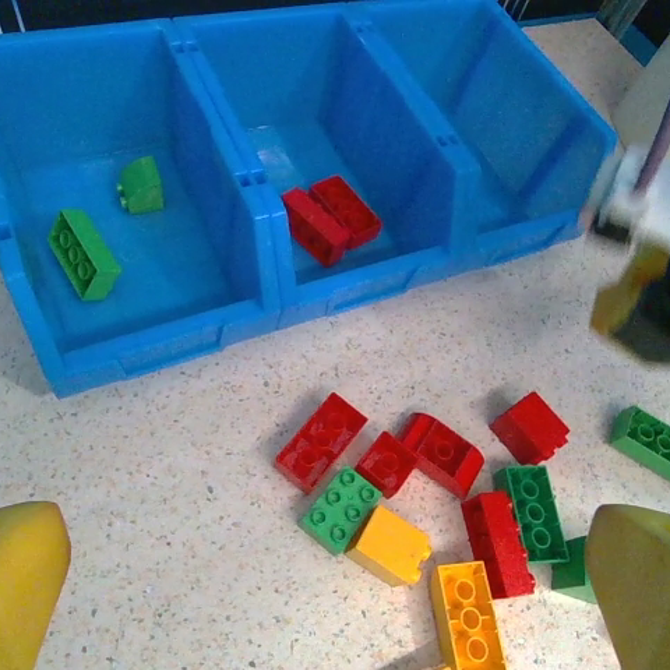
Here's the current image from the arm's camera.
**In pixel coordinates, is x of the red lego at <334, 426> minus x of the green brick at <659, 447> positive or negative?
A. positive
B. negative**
B. negative

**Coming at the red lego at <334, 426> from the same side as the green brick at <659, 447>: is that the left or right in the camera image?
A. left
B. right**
B. right

